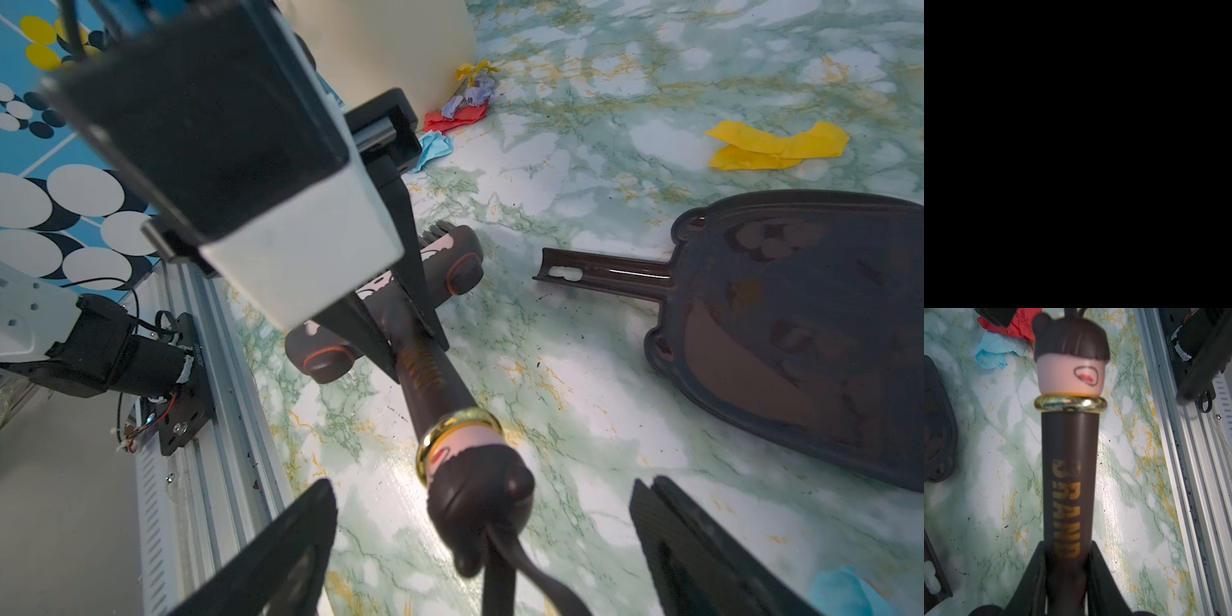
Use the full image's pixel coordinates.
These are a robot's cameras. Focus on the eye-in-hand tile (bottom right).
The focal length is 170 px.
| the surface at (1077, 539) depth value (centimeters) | 7.5 |
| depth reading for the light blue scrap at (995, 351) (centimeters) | 20.2 |
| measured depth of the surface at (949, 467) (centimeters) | 17.5 |
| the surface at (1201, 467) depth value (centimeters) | 29.4 |
